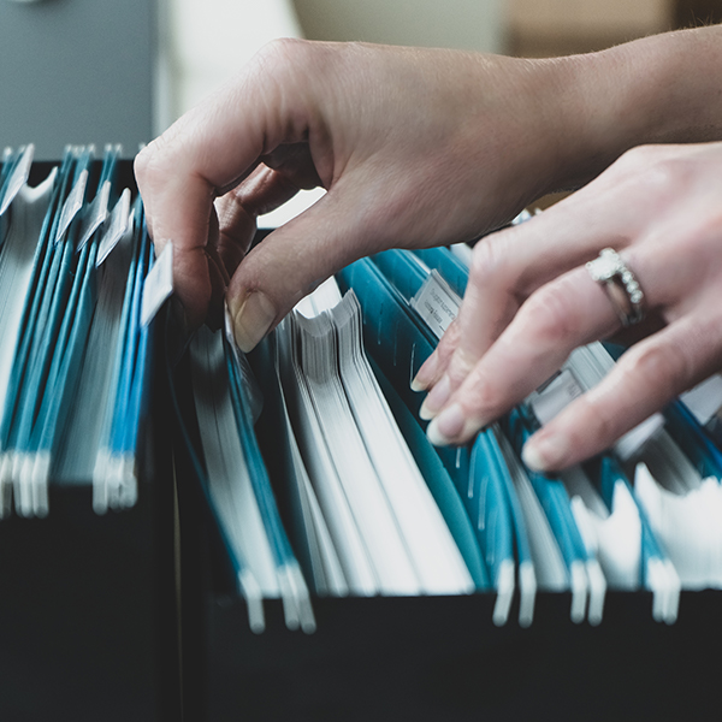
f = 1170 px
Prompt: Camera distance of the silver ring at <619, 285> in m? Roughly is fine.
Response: 0.29 metres

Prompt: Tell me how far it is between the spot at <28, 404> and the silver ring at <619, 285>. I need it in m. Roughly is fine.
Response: 0.14 metres

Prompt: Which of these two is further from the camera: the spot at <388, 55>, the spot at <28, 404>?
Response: the spot at <388, 55>

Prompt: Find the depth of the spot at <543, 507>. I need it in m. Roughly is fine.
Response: 0.26 metres

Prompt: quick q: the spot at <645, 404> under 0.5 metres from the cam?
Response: yes

